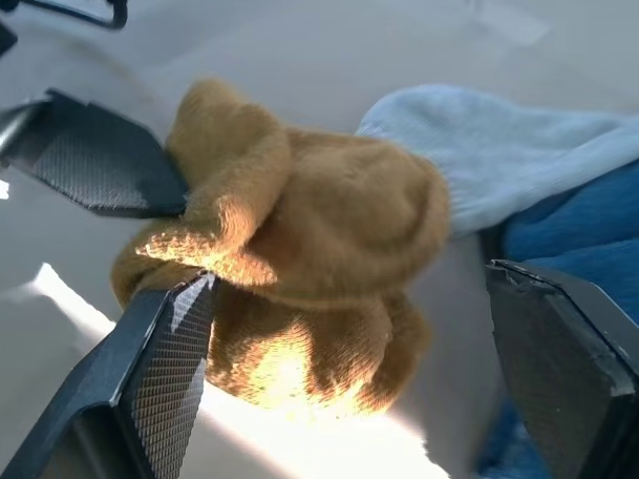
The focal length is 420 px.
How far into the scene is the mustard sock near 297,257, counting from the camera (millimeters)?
91 mm

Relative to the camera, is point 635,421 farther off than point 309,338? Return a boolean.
false

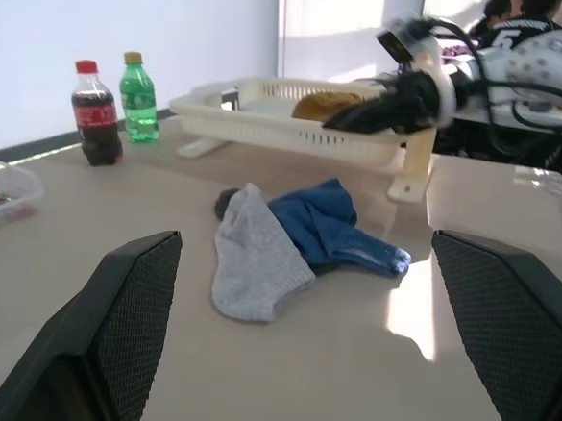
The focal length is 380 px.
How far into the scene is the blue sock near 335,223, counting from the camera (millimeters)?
380 mm

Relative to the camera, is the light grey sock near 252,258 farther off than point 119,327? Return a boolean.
true

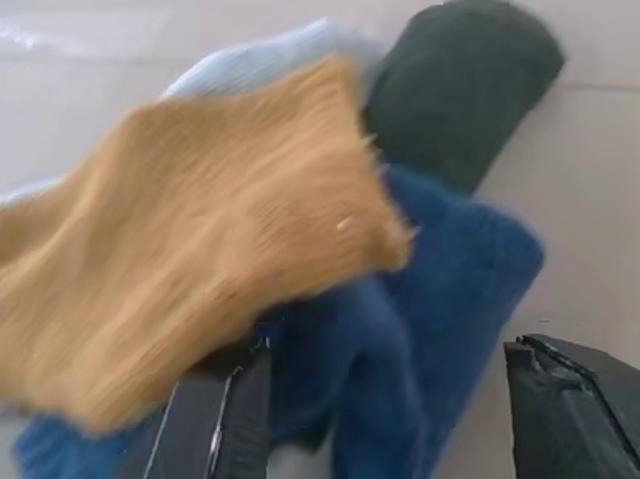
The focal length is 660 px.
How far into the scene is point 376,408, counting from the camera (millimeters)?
109 mm

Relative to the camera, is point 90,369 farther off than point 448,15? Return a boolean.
false

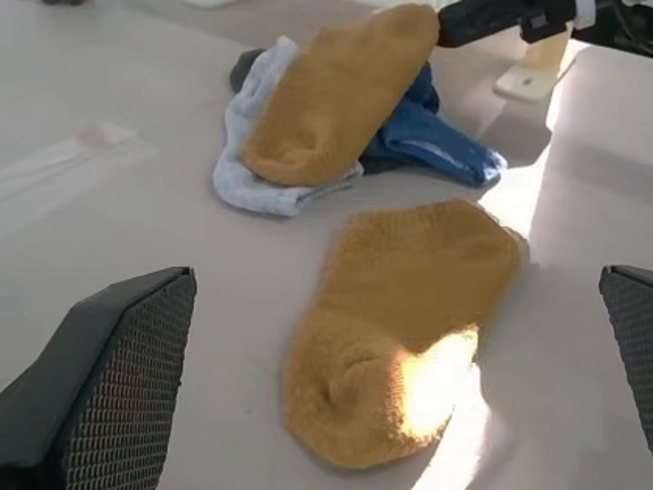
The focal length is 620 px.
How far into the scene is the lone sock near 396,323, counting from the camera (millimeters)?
281 mm

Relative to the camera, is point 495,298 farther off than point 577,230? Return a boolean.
false

